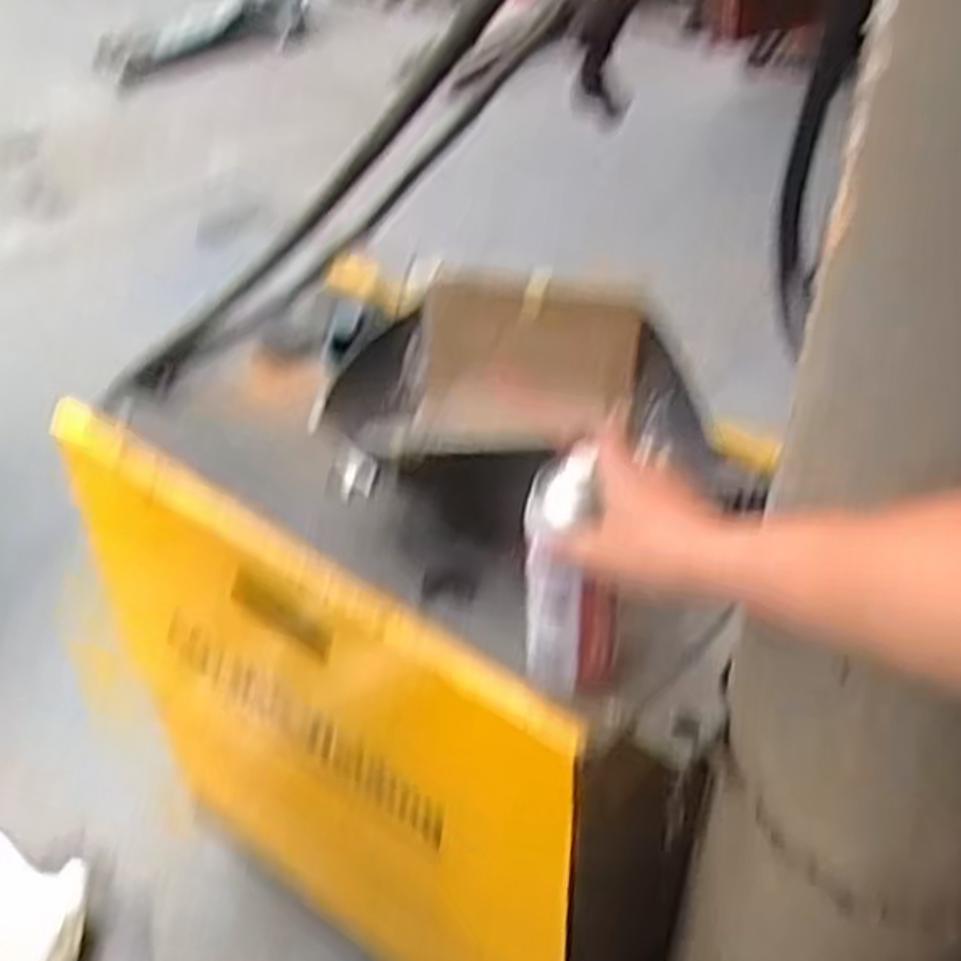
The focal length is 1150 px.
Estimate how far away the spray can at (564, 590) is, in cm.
73.3
